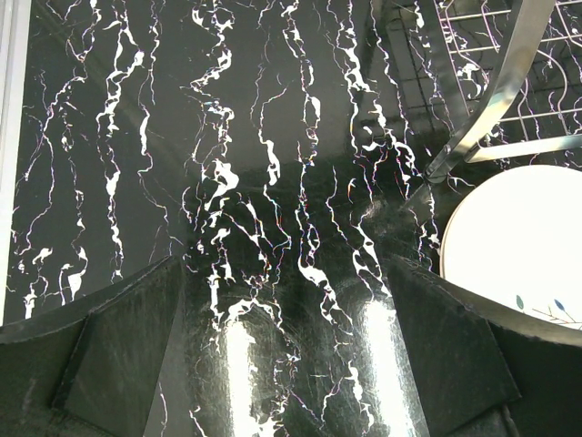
Which way must you shift to be aligned with the rack leg at (491, 100): left or right?
Right
Robot self-check: advance 10 inches in gripper direction; still short of the rack leg at (491, 100)?
Nope
